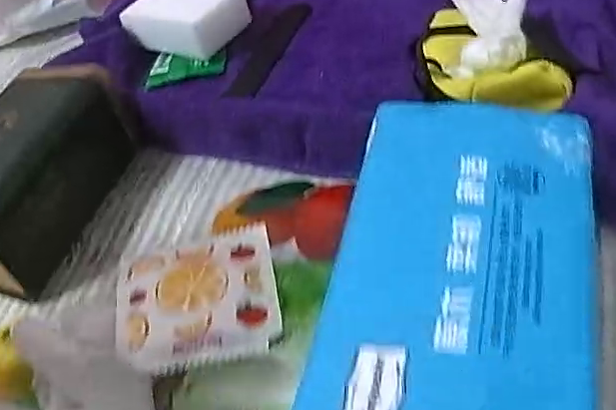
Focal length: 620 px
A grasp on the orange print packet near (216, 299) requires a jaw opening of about 0.064 metres.
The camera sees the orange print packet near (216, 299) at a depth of 0.233 metres.
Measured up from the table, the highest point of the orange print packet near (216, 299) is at 0.032 metres.
